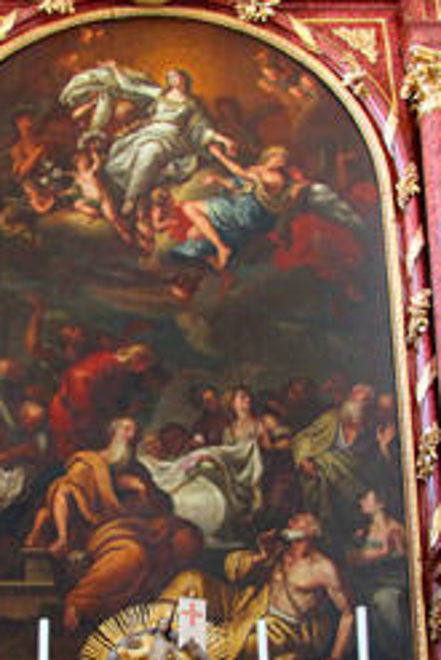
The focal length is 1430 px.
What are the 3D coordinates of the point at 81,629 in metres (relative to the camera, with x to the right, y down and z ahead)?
(-0.86, 1.85, 8.75)

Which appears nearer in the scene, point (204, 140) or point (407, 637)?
point (407, 637)

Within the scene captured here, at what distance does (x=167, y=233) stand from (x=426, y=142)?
1934 millimetres

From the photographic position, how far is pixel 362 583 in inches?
353

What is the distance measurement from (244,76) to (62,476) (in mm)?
3468

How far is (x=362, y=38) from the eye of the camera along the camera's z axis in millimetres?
11056

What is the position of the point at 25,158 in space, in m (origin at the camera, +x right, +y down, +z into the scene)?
(-1.41, -1.23, 10.42)

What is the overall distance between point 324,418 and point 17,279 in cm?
234

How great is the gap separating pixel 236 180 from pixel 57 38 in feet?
5.93

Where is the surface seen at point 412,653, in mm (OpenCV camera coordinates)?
(1193, 2000, 8799)

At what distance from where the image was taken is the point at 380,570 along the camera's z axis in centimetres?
904

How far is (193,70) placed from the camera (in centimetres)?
1084

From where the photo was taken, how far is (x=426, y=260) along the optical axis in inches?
398

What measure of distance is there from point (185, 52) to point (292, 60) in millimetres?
801

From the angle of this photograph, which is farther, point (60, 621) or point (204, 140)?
point (204, 140)

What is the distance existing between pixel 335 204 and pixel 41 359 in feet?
7.92

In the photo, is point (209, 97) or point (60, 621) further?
point (209, 97)

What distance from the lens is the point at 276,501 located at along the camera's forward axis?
30.2ft

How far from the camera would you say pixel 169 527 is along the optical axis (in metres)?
9.08

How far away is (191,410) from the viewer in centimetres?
954

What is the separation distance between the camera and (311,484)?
9.29 metres
